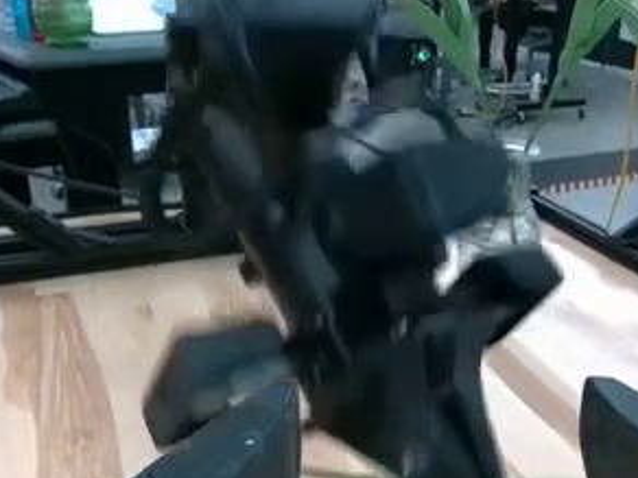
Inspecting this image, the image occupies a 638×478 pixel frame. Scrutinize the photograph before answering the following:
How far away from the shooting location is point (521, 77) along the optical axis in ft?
18.193

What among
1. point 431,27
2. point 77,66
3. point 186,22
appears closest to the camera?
point 186,22

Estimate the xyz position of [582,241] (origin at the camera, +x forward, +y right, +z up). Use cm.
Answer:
(74.4, 28.4, -0.3)

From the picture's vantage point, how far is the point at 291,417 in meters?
0.093

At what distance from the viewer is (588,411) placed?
98mm

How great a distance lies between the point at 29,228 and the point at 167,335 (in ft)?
0.580

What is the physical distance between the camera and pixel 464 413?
24.3 centimetres

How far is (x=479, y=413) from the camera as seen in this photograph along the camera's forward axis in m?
0.246

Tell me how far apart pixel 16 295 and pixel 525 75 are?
213.03 inches

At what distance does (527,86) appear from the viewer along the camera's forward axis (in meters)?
5.476

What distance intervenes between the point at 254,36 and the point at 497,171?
9.3 centimetres

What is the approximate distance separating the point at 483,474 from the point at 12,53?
3.046 ft

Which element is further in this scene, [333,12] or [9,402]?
[9,402]

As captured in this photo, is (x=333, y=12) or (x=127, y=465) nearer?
(x=333, y=12)

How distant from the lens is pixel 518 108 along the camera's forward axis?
5219 millimetres

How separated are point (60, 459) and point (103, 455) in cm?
2.5

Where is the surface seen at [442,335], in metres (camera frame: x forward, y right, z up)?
(0.250, 0.045, -0.035)

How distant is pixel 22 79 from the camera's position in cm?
97.0

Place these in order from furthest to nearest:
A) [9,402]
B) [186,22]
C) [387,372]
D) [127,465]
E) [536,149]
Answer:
1. [536,149]
2. [9,402]
3. [127,465]
4. [186,22]
5. [387,372]

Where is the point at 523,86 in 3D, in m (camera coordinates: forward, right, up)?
(5.483, 1.596, 1.181)

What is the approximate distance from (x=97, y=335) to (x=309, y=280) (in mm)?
384

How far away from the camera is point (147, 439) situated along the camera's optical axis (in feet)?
1.476

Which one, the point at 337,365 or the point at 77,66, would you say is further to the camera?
the point at 77,66
